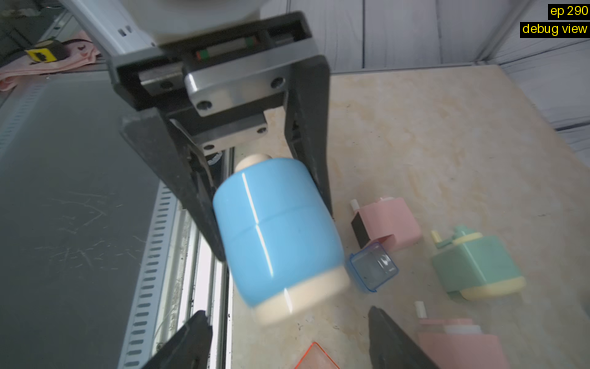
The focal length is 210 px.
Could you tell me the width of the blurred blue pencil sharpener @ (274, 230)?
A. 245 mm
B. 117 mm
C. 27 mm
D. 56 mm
D.
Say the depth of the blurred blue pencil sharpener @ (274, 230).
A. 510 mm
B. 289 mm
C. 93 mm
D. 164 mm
C.
